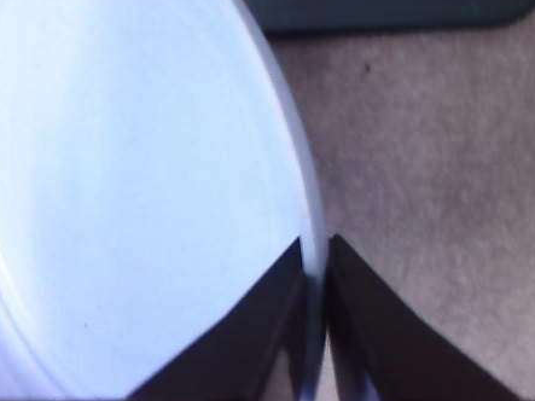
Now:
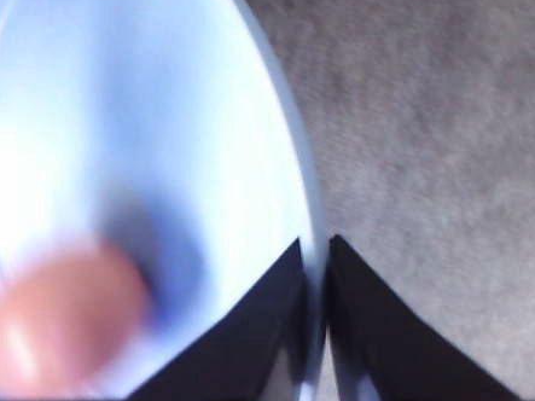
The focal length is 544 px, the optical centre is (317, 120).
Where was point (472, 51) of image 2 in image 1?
hidden
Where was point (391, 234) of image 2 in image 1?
hidden
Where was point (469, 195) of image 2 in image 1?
hidden
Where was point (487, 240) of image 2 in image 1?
hidden
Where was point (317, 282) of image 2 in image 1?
on the gripper
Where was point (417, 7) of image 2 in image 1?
hidden
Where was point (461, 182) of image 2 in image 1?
hidden
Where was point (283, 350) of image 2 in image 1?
on the gripper
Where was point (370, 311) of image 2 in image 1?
on the gripper
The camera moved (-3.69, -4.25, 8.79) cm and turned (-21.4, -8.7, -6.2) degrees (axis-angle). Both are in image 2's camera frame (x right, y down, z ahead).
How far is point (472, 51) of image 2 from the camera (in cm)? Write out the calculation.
Match in image 1: hidden, so can't triangulate
Depth ≈ 20.6 cm
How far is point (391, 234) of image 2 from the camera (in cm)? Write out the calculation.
Match in image 1: hidden, so can't triangulate
Depth ≈ 22.7 cm
